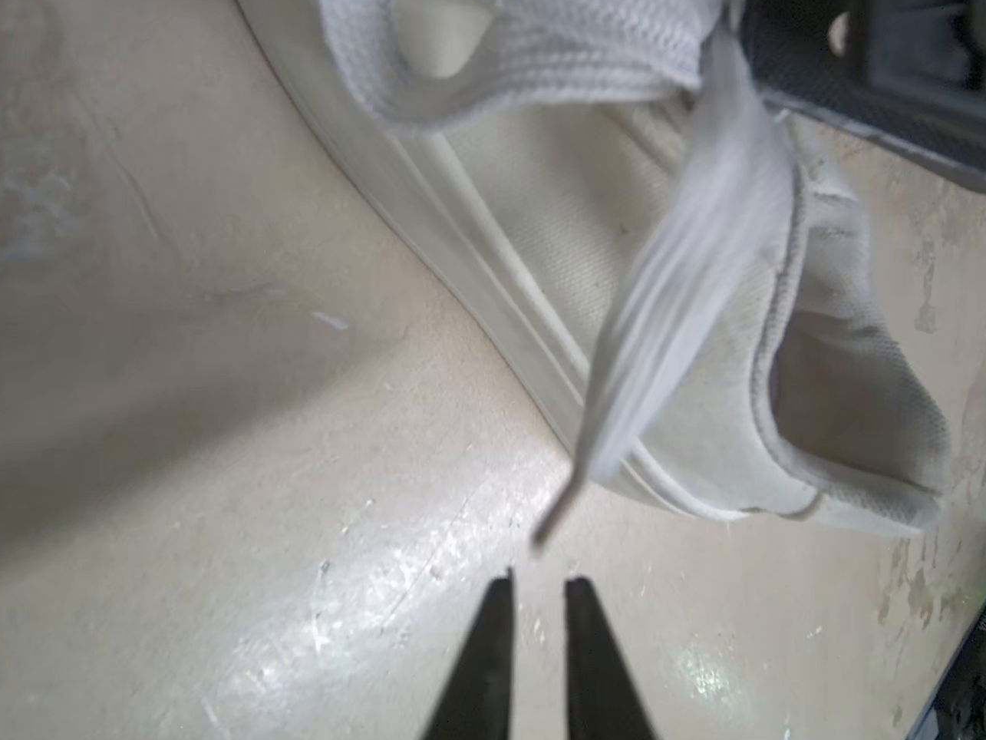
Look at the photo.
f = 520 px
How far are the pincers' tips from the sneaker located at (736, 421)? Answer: roughly 0.055m
